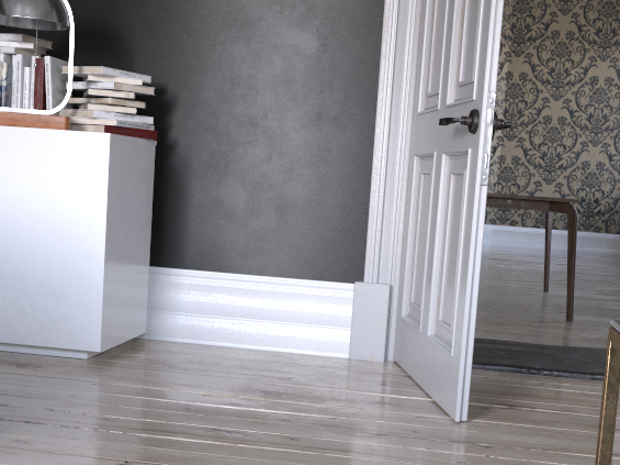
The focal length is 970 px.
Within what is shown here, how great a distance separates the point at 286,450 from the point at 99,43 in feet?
7.76

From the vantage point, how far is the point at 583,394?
12.5ft

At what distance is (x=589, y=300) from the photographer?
24.1 ft

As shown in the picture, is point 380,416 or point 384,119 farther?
point 384,119

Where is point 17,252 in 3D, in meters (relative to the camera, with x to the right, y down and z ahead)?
(-1.13, 0.08, 3.79)

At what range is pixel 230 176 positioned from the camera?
4319 millimetres

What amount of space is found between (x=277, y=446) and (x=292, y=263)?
63.3 inches

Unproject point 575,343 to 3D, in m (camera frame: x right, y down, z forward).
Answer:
(1.41, 0.59, 5.12)

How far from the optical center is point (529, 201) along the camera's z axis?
6181mm

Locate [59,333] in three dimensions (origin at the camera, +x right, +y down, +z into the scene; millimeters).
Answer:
(-971, 393, 3782)

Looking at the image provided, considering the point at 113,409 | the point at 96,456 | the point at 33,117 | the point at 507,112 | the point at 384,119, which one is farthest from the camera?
the point at 507,112

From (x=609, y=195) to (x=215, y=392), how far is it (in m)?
10.4

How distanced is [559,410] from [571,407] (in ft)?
0.31

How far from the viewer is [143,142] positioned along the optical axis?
13.4 feet

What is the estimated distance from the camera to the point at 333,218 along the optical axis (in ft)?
14.0

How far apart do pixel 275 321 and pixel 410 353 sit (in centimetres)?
68

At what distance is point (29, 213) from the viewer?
12.4 feet

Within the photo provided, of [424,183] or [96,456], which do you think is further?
[424,183]

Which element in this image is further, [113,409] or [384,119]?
[384,119]

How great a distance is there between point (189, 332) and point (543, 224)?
9.38m

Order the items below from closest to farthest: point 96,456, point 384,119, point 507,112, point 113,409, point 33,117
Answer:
1. point 96,456
2. point 113,409
3. point 33,117
4. point 384,119
5. point 507,112

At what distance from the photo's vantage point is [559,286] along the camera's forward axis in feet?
27.3

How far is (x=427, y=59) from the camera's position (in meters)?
4.05
